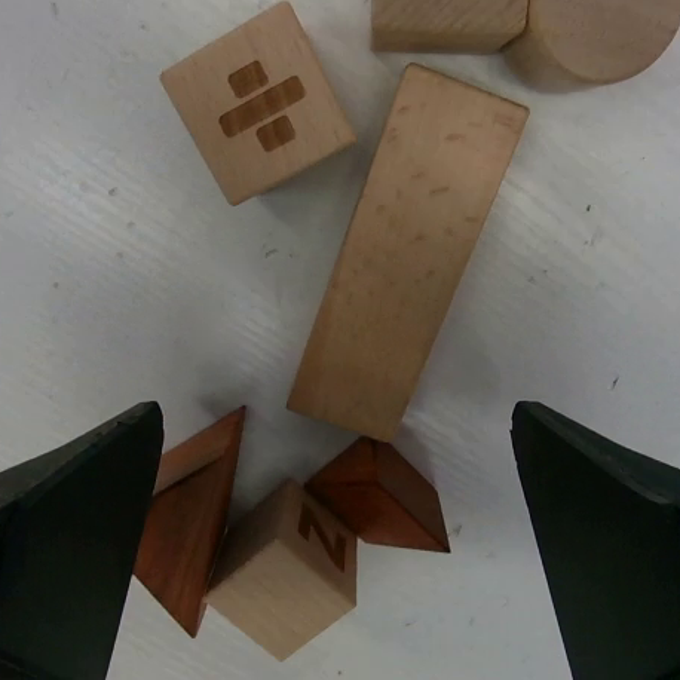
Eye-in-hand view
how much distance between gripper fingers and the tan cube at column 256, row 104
around 7.4 cm
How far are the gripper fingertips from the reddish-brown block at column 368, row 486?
around 2.2 cm
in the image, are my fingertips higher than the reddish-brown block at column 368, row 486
yes
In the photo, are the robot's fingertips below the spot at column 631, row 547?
no
